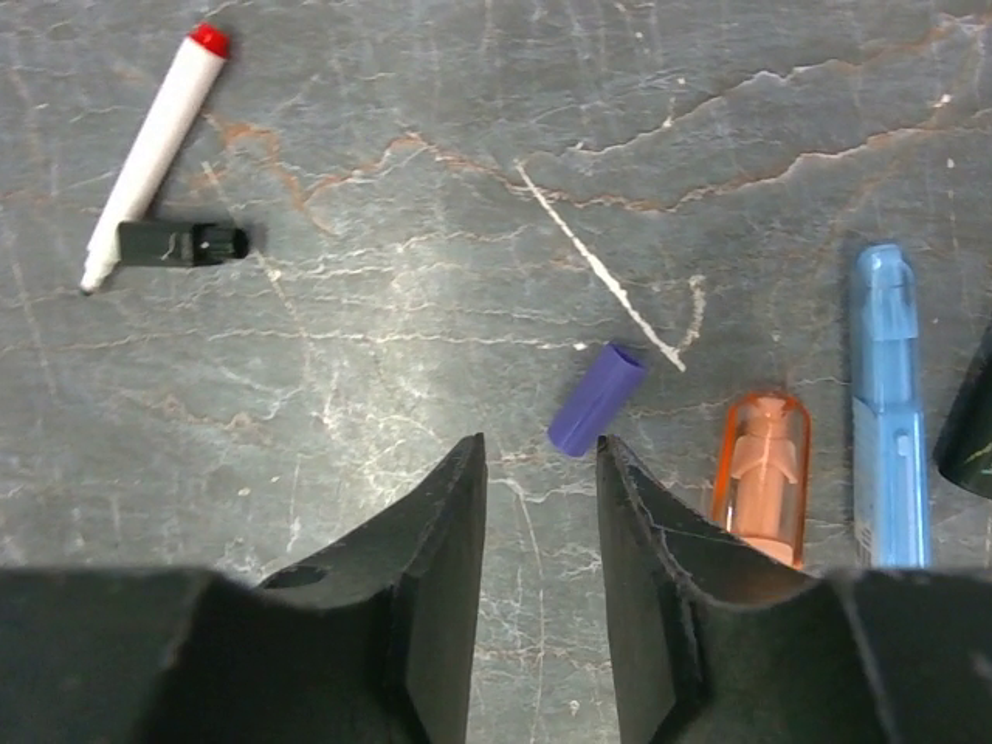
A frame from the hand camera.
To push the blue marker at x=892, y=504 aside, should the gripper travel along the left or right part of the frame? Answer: Right
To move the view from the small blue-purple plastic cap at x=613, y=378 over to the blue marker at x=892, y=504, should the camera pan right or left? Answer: Right
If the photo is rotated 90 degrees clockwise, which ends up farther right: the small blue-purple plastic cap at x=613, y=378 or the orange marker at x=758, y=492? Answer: The small blue-purple plastic cap
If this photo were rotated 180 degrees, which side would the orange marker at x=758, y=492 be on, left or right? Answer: Left
